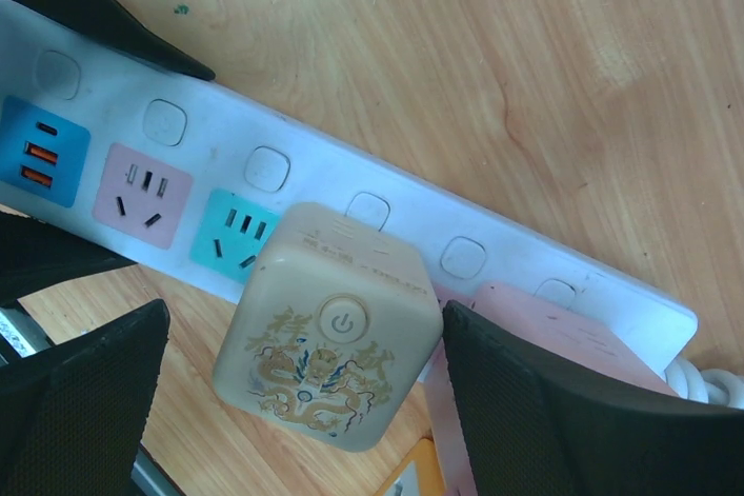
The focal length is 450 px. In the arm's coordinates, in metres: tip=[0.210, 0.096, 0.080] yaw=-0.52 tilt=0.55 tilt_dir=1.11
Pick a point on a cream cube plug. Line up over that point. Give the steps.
Cream cube plug: at (327, 326)
Where the gripper would land: (304, 309)
Error right in the image ~ 0.008 m
Error up in the image ~ 0.006 m, after correcting for the viewing angle (in raw pixels, the point is below the landing spot)
Image right, in the arm's axes = (cos(yaw), sin(yaw)) = (cos(-0.52), sin(-0.52)) = (0.868, -0.497)
Image up, in the arm's axes = (-sin(yaw), cos(yaw)) = (0.497, 0.868)
Move = error right * image right + error up * image up = 0.008 * (0.868, -0.497) + 0.006 * (0.497, 0.868) = (0.010, 0.001) m
New position = tip + move = (0.210, 0.096) + (0.010, 0.001) = (0.220, 0.097) m
Distance to move = sqrt(0.010**2 + 0.001**2) = 0.010 m
Lined up already (within 0.02 m)? 0.010 < 0.02, so yes
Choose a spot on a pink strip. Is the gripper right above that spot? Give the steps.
Pink strip: at (554, 337)
Where the gripper would land: (304, 309)
Error right in the image ~ 0.081 m
Error up in the image ~ -0.006 m
Image right, in the arm's axes = (cos(yaw), sin(yaw)) = (cos(-0.52), sin(-0.52)) = (0.868, -0.497)
Image up, in the arm's axes = (-sin(yaw), cos(yaw)) = (0.497, 0.868)
Move = error right * image right + error up * image up = 0.081 * (0.868, -0.497) + (-0.006) * (0.497, 0.868) = (0.067, -0.045) m
New position = tip + move = (0.210, 0.096) + (0.067, -0.045) = (0.277, 0.051) m
Distance to move = sqrt(0.067**2 + (-0.045)**2) = 0.081 m
Lined up (within 0.02 m)? 0.081 >= 0.02, so no
